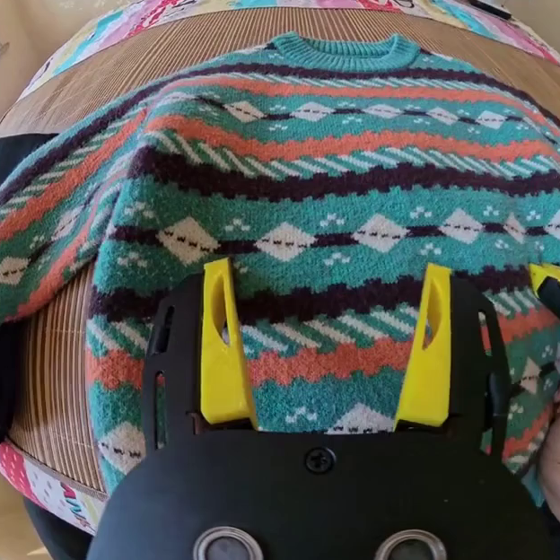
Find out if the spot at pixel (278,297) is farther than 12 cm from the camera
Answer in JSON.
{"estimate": true}
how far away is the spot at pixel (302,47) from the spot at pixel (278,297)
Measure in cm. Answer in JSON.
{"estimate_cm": 42.9}
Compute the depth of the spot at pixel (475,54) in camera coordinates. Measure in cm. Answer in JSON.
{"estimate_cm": 34.9}
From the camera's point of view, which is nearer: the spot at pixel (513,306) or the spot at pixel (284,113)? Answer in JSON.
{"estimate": "spot at pixel (513,306)"}
